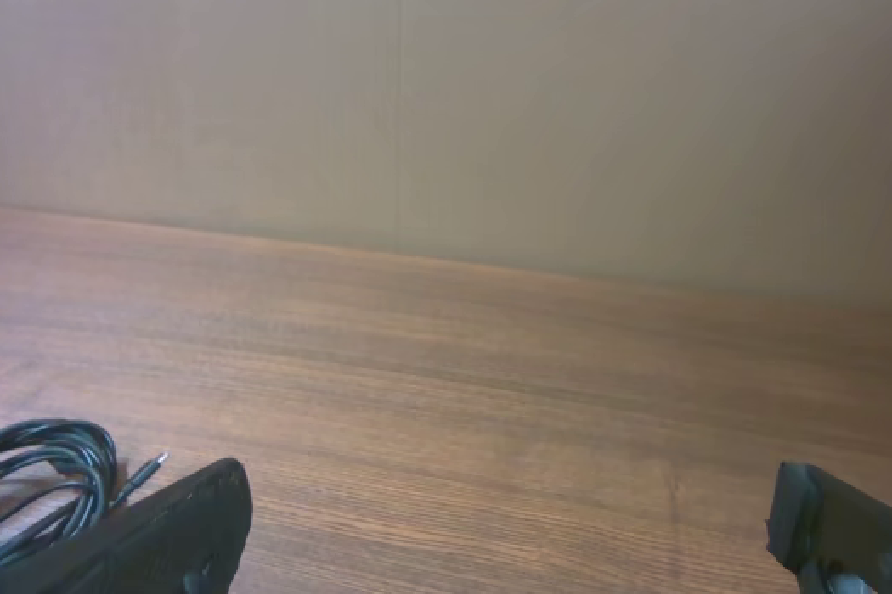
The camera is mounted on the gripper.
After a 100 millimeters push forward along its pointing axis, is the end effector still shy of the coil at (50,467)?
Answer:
Yep.
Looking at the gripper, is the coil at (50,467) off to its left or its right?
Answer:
Left.
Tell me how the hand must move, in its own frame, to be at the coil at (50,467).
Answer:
279 millimeters to the left, 160 millimeters down, 176 millimeters forward.
